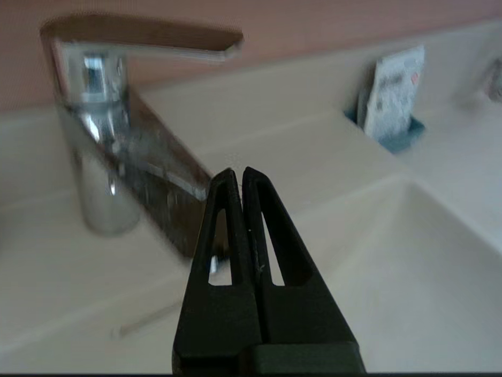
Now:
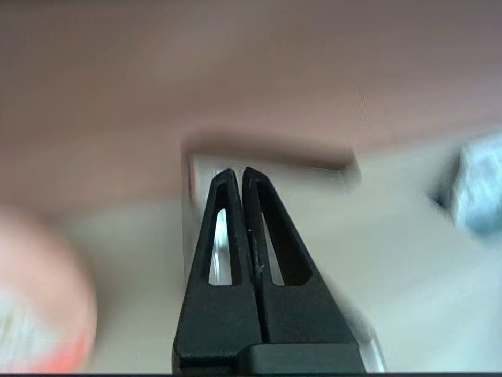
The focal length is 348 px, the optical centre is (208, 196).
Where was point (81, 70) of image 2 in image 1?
out of view
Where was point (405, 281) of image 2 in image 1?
[313, 195]
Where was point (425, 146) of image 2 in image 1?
[339, 58]
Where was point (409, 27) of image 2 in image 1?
out of view
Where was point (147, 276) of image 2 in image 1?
[35, 202]
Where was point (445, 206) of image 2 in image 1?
[359, 123]
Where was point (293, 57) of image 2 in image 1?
out of view
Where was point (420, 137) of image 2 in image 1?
[336, 48]
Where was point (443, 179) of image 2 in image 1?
[357, 96]
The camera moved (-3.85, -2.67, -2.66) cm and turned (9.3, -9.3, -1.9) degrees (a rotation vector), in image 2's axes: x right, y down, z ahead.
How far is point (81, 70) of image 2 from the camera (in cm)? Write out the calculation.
Same point in image 1: out of view, so can't triangulate
Estimated depth ≈ 23.0 cm
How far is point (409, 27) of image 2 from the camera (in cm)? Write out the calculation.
Same point in image 1: out of view, so can't triangulate
Estimated depth ≈ 30.2 cm
